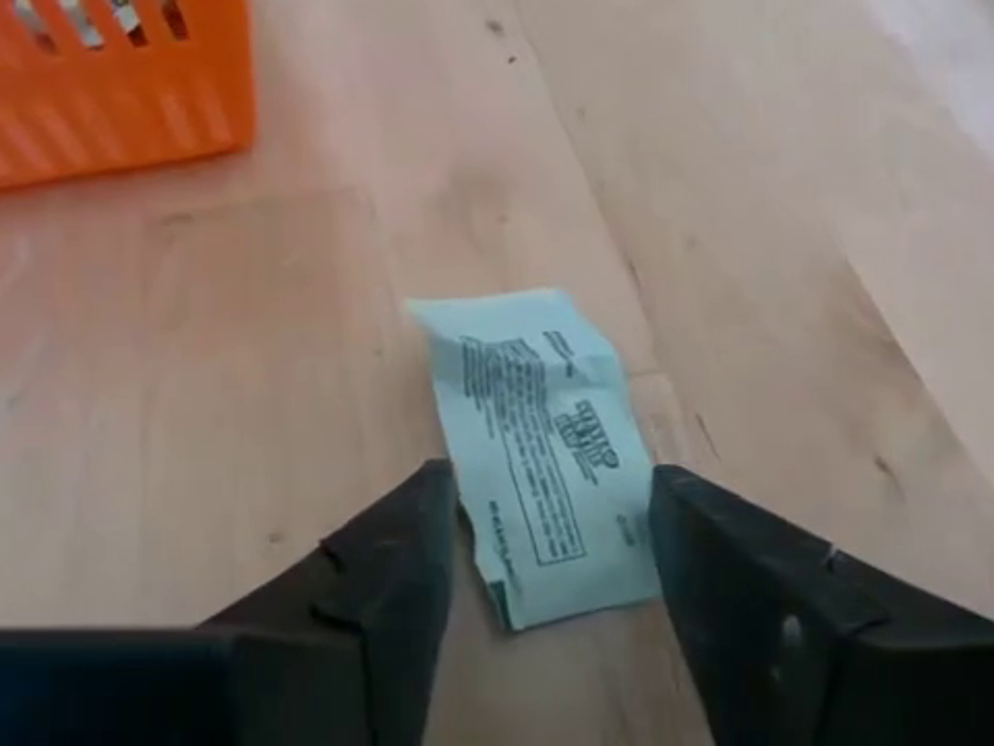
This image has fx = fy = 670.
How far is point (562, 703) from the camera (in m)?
0.11
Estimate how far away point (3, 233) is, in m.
0.15
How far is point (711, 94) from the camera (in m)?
0.16
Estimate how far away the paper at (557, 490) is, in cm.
12.7
